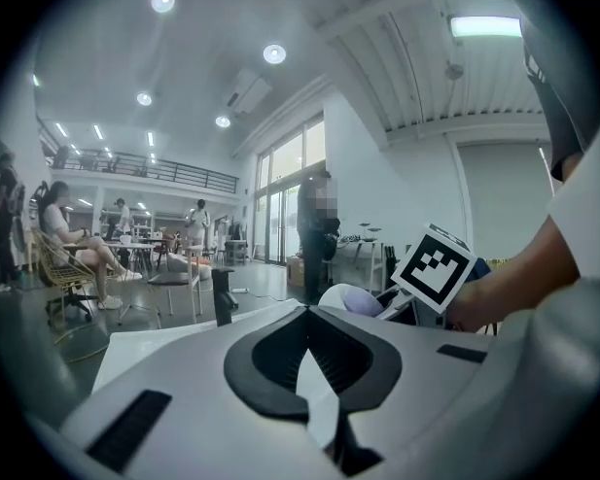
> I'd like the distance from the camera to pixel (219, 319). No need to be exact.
0.3m
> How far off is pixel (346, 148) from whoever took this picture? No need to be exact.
2.6m
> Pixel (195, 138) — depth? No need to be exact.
4.5m
